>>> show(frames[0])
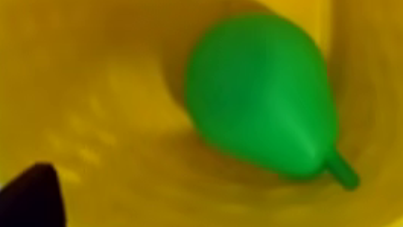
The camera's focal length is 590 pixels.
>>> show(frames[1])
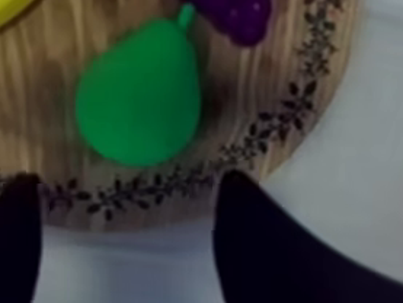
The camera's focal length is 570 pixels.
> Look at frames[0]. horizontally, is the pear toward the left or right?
right
